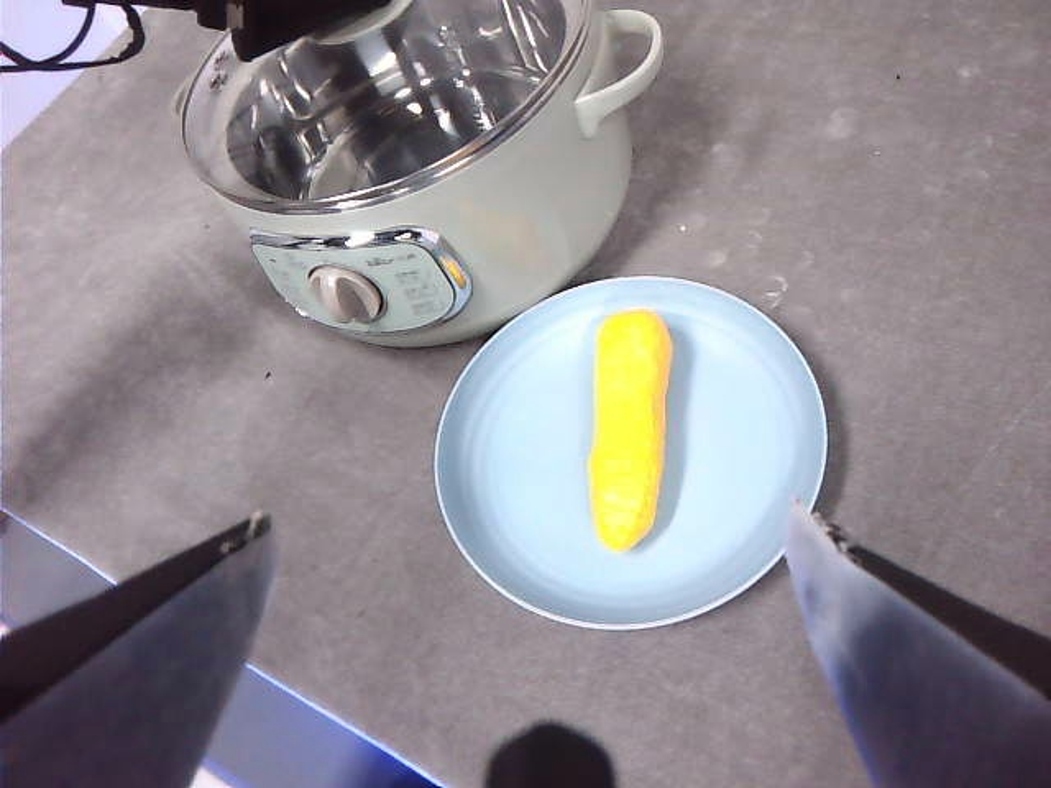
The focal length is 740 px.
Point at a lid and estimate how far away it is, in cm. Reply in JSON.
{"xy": [381, 102], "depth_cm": 52.3}
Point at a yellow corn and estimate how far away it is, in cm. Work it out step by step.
Pixel: (633, 353)
Edges: (620, 551), (636, 311)
Size in the image = √((636 − 620)² + (551 − 311)²) = 241 px
Real size ≈ 12.8 cm
Distance from the camera = focal length × real size / size in the image = 740 × 12.8 / 241 = 39.3 cm
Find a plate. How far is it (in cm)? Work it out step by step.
Pixel: (746, 411)
Edges: (436, 453), (825, 453)
Size in the image = 825 − 436 = 389 px
Real size ≈ 20.0 cm
Distance from the camera = focal length × real size / size in the image = 740 × 20.0 / 389 = 38.0 cm
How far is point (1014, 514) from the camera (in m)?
0.34
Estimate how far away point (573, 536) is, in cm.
37.8
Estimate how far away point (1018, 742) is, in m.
0.08
